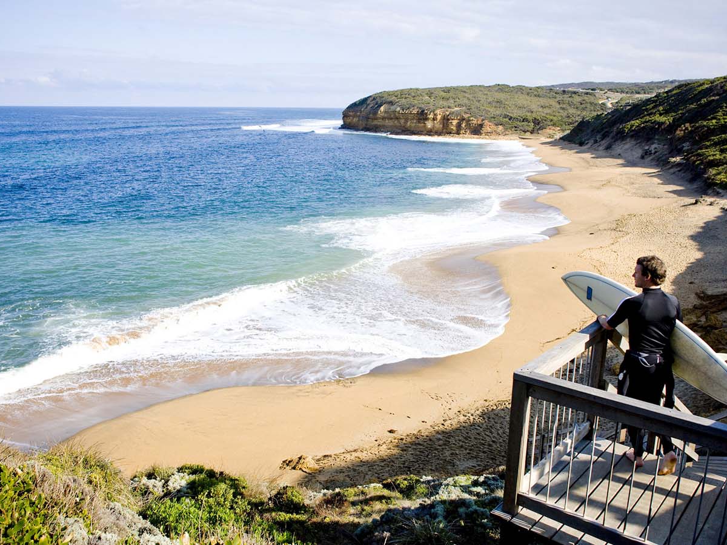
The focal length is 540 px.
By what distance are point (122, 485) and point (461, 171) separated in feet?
132

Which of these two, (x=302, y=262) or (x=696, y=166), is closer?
(x=302, y=262)

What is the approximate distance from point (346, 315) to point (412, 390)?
4.05 m

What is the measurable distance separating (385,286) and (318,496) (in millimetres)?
9458

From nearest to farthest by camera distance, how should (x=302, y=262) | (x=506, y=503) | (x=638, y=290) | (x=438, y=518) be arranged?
(x=506, y=503), (x=438, y=518), (x=638, y=290), (x=302, y=262)

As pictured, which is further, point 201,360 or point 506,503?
point 201,360

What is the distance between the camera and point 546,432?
7.15 meters

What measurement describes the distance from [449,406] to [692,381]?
5.08 metres

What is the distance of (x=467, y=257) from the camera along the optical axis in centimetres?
1758

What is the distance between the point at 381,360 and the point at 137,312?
655 cm

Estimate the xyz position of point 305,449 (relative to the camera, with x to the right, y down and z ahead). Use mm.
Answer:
(-838, 2567, 7809)

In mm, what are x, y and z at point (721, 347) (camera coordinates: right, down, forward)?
(6129, 1290, 9094)

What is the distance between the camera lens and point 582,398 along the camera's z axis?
3017 millimetres

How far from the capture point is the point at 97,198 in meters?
29.1

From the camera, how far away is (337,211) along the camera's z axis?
87.0ft

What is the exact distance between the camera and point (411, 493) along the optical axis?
224 inches

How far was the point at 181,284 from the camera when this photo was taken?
50.7 ft

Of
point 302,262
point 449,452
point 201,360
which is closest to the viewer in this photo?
point 449,452

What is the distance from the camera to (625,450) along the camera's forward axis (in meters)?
4.07

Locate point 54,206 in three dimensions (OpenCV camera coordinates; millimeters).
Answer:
(-15127, -3222, 26652)

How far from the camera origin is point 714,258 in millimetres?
14486

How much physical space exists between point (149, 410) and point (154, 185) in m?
27.5

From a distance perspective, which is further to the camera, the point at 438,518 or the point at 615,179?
the point at 615,179
